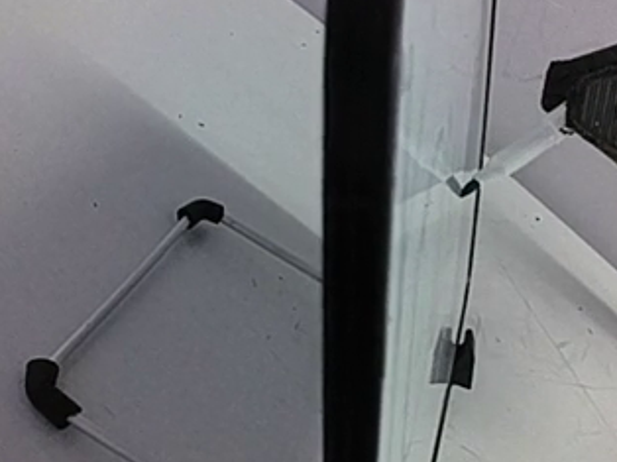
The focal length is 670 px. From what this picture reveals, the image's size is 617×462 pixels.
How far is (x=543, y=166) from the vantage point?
2.466 ft

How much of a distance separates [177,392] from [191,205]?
4.49 inches

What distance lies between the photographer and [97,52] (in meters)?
0.41

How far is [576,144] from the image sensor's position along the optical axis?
73.4cm

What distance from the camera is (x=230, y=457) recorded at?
0.798ft

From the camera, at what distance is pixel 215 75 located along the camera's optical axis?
1.602 feet

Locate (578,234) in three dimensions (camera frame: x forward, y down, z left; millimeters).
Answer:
(764, 5, -326)

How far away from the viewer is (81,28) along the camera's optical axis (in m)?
0.42

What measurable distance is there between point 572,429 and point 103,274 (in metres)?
0.31

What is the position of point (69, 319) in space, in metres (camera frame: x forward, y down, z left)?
(0.248, 0.034, 0.093)

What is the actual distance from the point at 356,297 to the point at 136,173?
298mm

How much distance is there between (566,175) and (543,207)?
2.05 inches

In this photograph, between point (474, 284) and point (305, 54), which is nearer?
point (474, 284)

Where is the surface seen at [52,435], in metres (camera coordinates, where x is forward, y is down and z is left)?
(0.207, 0.068, 0.087)

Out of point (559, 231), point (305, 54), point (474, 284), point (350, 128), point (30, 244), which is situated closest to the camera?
point (350, 128)

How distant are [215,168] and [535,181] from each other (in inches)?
19.35

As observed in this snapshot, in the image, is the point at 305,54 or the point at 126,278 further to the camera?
the point at 305,54

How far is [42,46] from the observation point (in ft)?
1.25

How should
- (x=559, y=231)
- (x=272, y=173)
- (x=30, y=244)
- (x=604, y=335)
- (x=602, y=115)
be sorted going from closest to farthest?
(x=602, y=115) < (x=30, y=244) < (x=272, y=173) < (x=604, y=335) < (x=559, y=231)

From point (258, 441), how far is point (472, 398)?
0.16 m

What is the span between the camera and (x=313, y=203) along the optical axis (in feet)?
1.40

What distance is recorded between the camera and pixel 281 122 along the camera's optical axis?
0.49 metres

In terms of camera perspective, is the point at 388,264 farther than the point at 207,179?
No
